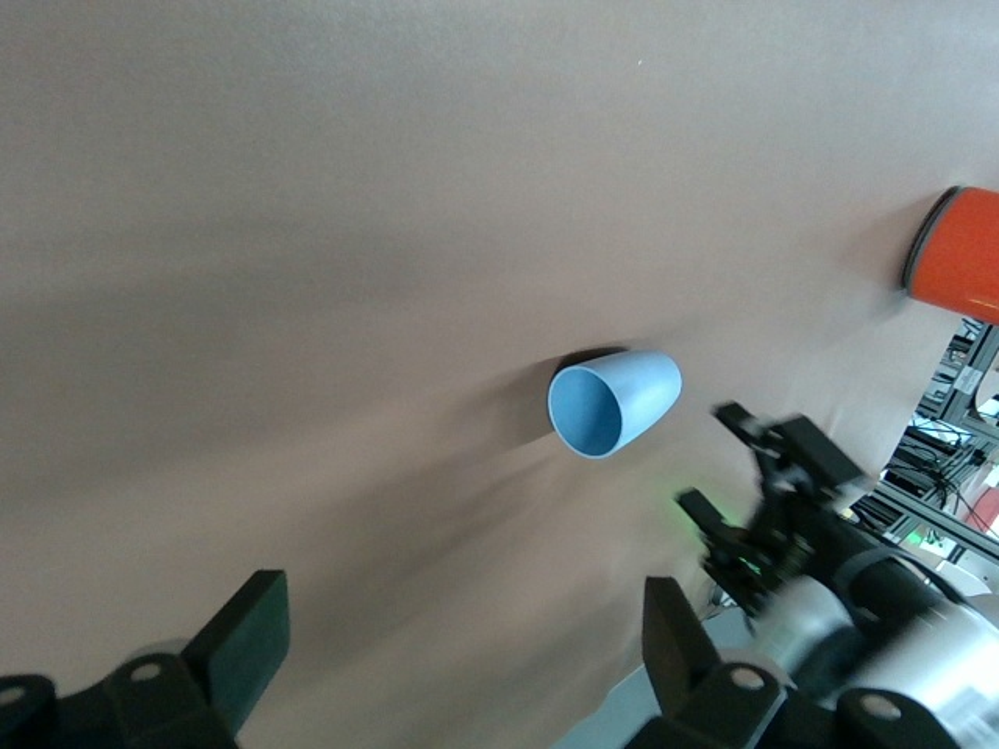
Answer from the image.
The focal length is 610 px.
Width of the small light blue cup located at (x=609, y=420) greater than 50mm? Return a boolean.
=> true
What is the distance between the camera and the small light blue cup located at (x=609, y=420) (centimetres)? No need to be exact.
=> 52cm
